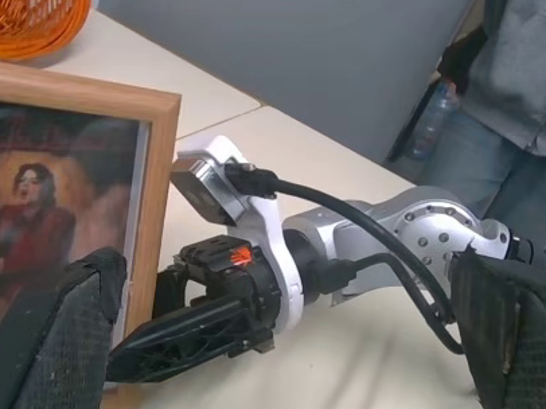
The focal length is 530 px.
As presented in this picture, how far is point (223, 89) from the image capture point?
784mm

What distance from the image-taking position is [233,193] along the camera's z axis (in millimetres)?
263

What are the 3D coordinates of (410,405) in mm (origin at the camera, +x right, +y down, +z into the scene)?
(90, 132, 347)

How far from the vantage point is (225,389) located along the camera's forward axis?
305 mm

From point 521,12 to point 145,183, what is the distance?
91.6 cm

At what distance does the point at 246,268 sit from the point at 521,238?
188 millimetres

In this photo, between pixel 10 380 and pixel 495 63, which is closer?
pixel 10 380

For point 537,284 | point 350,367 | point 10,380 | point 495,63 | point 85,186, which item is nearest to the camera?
point 10,380

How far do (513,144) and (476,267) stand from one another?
1007mm

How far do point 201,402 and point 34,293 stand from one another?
23.6 cm

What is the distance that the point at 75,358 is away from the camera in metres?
0.076

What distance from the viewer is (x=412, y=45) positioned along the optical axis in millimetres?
907

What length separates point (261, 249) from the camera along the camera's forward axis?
272 mm

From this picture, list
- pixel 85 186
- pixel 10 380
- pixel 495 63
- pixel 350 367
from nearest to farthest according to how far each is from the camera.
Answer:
pixel 10 380 < pixel 85 186 < pixel 350 367 < pixel 495 63

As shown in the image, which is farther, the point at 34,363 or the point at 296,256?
the point at 296,256

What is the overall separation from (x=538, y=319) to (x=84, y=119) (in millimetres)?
191

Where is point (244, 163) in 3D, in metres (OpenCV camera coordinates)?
(-0.015, -0.020, 0.262)

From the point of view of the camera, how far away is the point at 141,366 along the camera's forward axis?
0.750 ft

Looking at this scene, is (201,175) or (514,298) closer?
(514,298)

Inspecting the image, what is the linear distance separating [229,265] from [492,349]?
0.183 metres

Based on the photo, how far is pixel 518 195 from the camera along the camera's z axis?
3.418ft

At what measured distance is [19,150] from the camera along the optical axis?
8.24 inches

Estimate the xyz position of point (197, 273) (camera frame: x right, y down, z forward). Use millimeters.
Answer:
(-39, 36, 271)
